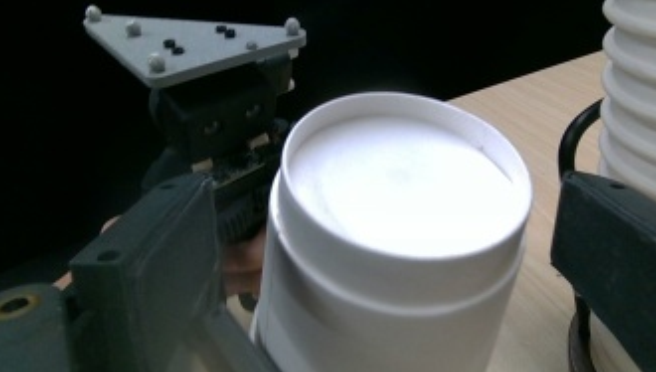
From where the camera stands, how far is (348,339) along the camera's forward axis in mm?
96

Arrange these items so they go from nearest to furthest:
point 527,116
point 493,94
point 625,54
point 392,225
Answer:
point 392,225 < point 625,54 < point 527,116 < point 493,94

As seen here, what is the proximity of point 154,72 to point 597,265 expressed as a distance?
0.147 m

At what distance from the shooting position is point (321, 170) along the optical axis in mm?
101

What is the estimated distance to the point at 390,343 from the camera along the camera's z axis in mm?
93

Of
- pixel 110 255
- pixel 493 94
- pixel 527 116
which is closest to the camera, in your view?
pixel 110 255

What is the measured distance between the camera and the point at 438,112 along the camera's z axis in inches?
4.62

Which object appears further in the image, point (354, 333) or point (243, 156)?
point (243, 156)

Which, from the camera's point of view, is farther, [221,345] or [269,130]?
[269,130]

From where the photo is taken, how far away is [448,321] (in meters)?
0.089

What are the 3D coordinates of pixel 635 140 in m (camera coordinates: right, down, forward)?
(0.095, -0.014, 0.129)

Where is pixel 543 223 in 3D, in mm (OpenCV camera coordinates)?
(155, 27, 304)

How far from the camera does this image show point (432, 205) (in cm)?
9.3

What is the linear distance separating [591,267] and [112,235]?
86 millimetres

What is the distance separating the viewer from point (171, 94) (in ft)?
0.544

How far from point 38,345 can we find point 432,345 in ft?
0.233

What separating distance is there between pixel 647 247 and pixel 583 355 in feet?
0.573

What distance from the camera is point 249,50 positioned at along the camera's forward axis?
16.7 centimetres

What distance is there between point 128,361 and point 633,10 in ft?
0.483

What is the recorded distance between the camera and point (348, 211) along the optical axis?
92 mm

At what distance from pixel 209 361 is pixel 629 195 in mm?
118

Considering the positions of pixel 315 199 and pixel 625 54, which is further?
pixel 625 54

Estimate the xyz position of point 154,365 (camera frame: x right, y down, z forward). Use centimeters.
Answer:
(-2.6, 2.6, 6.6)
